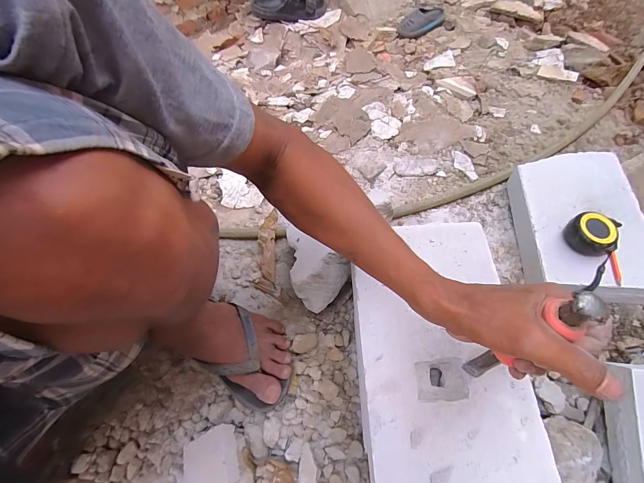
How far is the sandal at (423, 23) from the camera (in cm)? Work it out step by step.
Edge pixels: (397, 33), (443, 10)
Real size ≈ 17.9 cm
Size in pixels = √((443 − 397)² + (33 − 10)²) = 51 px
Focal length ≈ 320 px
Depth = focal length × real size ÷ size in pixels = 320 × 17.9 ÷ 51 = 112.3 cm
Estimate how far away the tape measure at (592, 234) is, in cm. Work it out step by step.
Edge pixels: (562, 234), (619, 234)
Real size ≈ 9.6 cm
Size in pixels = 619 − 562 = 57 px
Depth = focal length × real size ÷ size in pixels = 320 × 9.6 ÷ 57 = 53.9 cm
